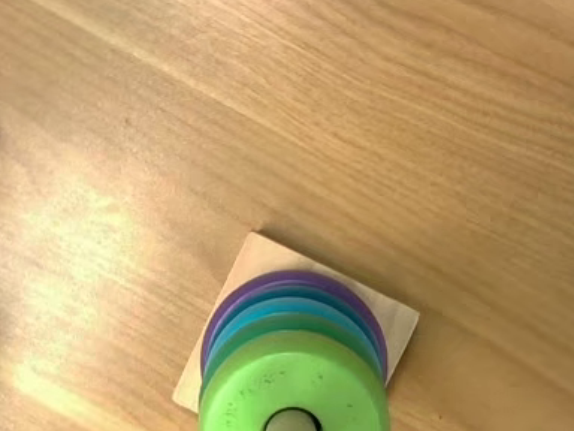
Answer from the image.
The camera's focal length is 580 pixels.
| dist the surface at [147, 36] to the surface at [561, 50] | 7.4 inches |
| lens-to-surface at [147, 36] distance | 10.7 inches |
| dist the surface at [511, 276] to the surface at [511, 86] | 3.4 inches |
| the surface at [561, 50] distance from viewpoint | 10.5 inches |
